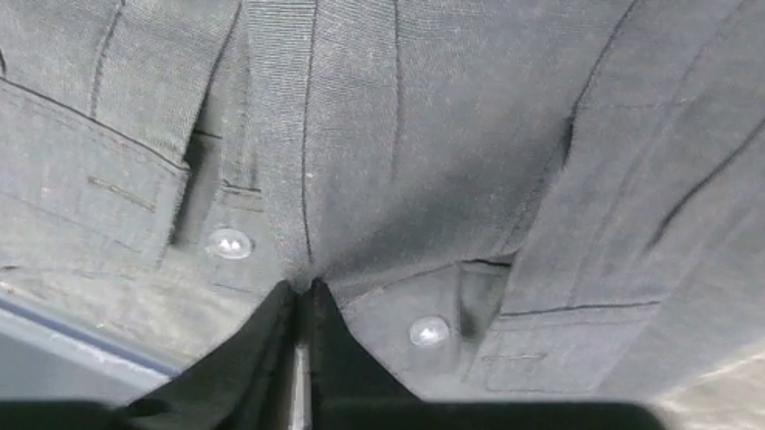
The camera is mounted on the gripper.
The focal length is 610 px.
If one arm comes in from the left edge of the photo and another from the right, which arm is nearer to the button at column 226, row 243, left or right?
Left
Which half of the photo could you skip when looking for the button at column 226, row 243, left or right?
Right
